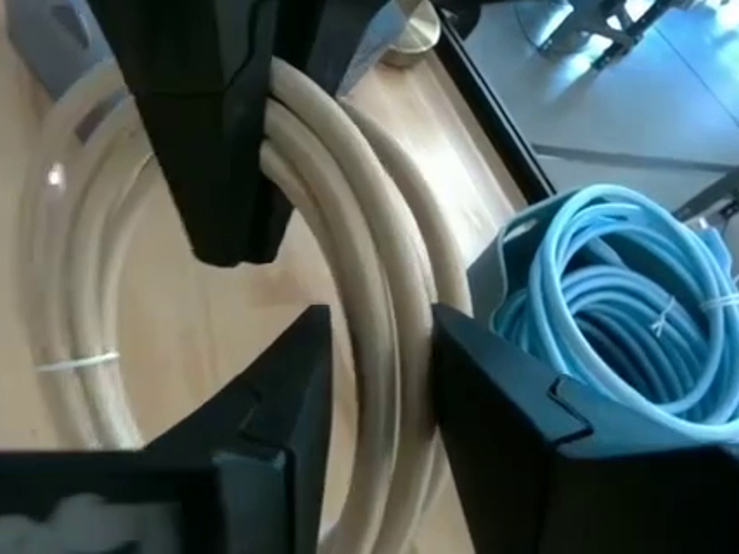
What's the spacing between the jaw tips and the light blue coil @ x=627, y=312? roughly 10.8 inches
